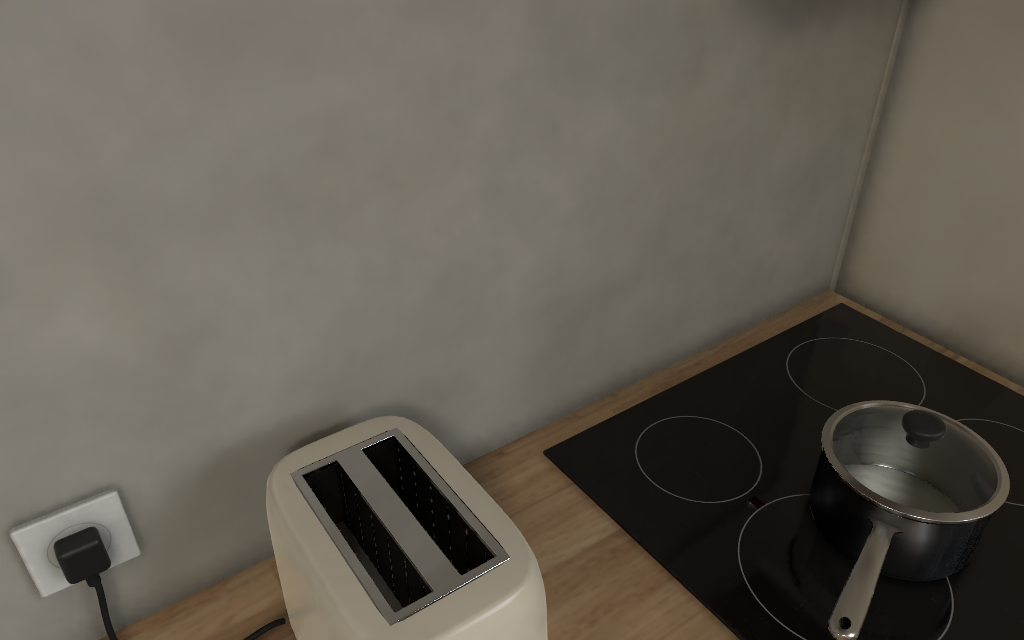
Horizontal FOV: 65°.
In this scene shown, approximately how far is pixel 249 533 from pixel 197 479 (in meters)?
0.100

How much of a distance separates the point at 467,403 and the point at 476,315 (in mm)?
116

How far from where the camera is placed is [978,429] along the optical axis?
1.008 metres

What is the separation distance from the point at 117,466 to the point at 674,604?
54.0 centimetres

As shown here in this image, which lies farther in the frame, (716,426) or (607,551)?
(716,426)

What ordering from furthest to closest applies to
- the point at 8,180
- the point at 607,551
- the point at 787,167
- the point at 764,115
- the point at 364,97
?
the point at 787,167
the point at 764,115
the point at 607,551
the point at 364,97
the point at 8,180

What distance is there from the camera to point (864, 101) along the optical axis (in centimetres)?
110.9

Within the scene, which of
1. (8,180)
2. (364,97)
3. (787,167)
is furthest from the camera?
(787,167)

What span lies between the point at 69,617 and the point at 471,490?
402 mm

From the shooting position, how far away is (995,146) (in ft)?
3.400

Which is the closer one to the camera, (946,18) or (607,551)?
(607,551)

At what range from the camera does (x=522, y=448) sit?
988 mm

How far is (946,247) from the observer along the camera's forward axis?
3.723ft

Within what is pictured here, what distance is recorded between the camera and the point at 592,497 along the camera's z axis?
0.913m

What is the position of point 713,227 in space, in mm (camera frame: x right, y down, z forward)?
(262, -120, 1039)

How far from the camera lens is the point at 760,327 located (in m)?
1.209

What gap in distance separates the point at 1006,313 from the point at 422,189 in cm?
84.6

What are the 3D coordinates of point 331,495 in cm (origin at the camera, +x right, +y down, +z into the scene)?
(-16.2, 15.7, 71.5)

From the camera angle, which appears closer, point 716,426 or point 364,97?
point 364,97

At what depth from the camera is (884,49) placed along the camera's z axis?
3.541 feet

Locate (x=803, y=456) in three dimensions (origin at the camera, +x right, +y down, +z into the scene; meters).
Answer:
(0.354, 0.166, 0.967)

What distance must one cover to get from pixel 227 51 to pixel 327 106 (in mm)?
91

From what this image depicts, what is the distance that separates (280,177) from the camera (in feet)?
2.159
